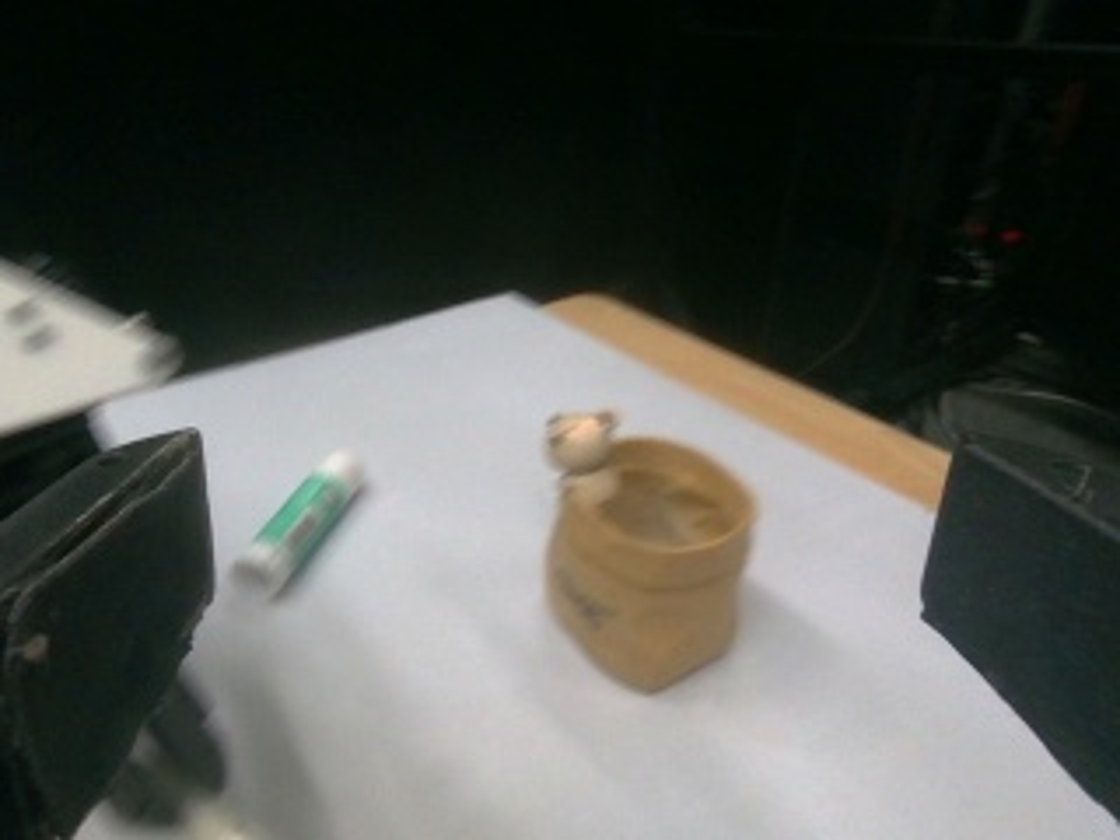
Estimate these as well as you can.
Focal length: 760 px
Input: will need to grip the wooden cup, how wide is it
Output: 8.1 centimetres.
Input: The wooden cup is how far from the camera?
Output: 27.4 centimetres.
